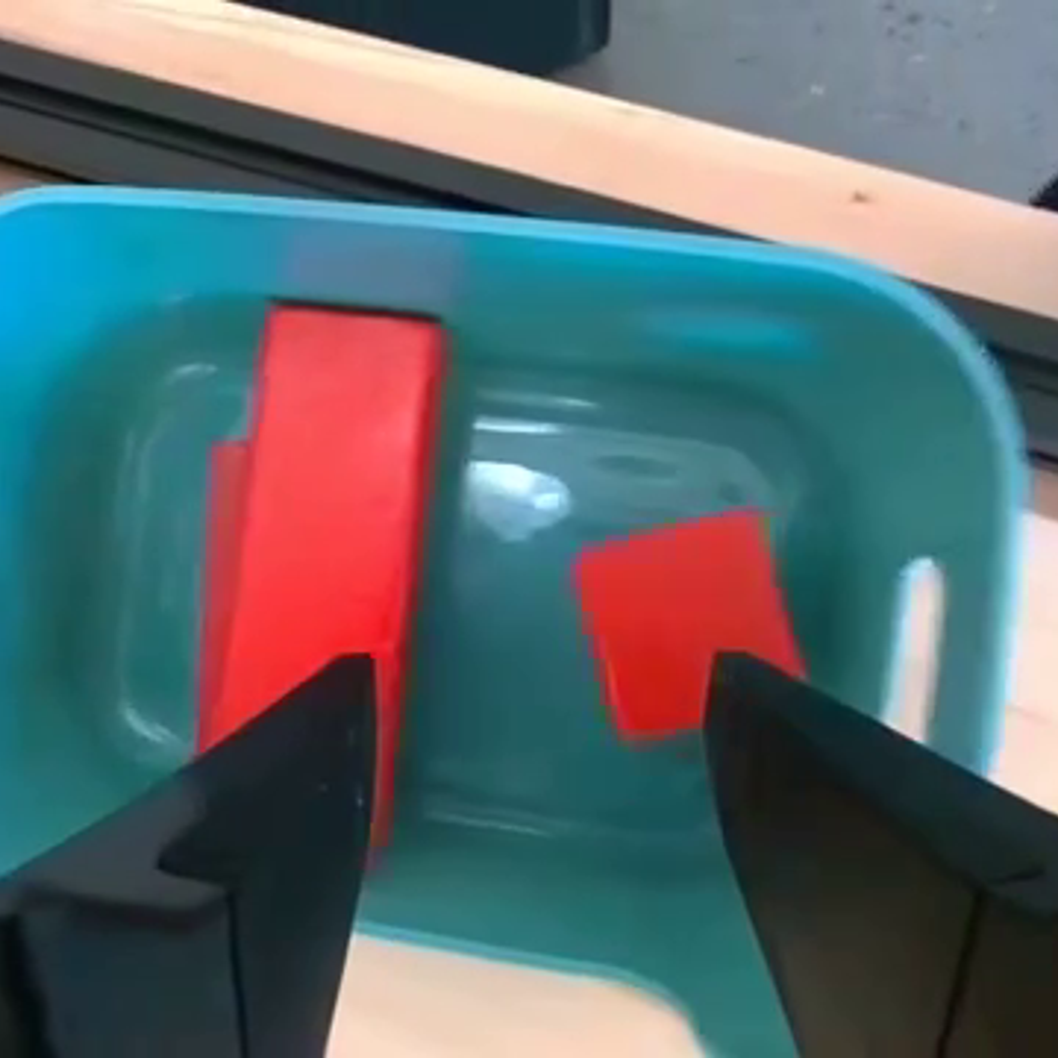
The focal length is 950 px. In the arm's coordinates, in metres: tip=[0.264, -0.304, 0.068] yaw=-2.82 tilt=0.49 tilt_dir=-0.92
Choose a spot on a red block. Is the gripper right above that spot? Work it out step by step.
Red block: at (680, 586)
Going straight down, the gripper lands at: (567, 676)
Offset right in the image ≈ 0.020 m
Offset up in the image ≈ 0.015 m
Image right, in the arm's axes = (cos(yaw), sin(yaw)) = (cos(-2.82), sin(-2.82)) = (-0.949, -0.316)
Image up, in the arm's axes = (-sin(yaw), cos(yaw)) = (0.316, -0.949)
Move = offset right · image right + offset up · image up = 0.020 · (-0.949, -0.316) + 0.015 · (0.316, -0.949) = (-0.014, -0.021) m
Target = tip + move = (0.264, -0.304) + (-0.014, -0.021) = (0.250, -0.325) m
Length of the move = √((-0.014)² + (-0.021)²) = 0.025 m
Lined up (within 0.02 m)? 0.025 ≥ 0.02, so no
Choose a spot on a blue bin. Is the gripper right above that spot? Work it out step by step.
Blue bin: at (697, 377)
Going straight down, the gripper lands at: (567, 676)
Offset right in the image ≈ 0.024 m
Offset up in the image ≈ 0.052 m
Image right, in the arm's axes = (cos(yaw), sin(yaw)) = (cos(-2.82), sin(-2.82)) = (-0.949, -0.316)
Image up, in the arm's axes = (-sin(yaw), cos(yaw)) = (0.316, -0.949)
Move = offset right · image right + offset up · image up = 0.024 · (-0.949, -0.316) + 0.052 · (0.316, -0.949) = (-0.006, -0.057) m
Target = tip + move = (0.264, -0.304) + (-0.006, -0.057) = (0.258, -0.361) m
Length of the move = √((-0.006)² + (-0.057)²) = 0.057 m
Lined up (within 0.02 m)? 0.057 ≥ 0.02, so no
